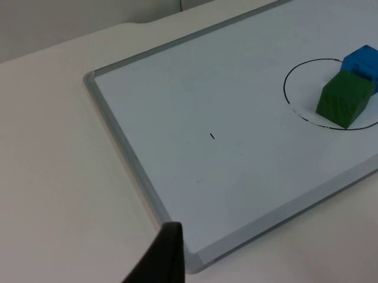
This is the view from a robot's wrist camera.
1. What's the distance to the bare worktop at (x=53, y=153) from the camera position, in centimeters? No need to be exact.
51
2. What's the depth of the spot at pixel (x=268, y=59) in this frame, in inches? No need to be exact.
24
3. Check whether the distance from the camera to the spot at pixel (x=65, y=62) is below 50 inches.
Yep
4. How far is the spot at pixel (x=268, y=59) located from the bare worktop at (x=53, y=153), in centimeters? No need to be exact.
37
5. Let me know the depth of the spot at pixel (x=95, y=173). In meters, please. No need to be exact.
0.48
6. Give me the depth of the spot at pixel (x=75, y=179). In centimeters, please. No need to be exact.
48
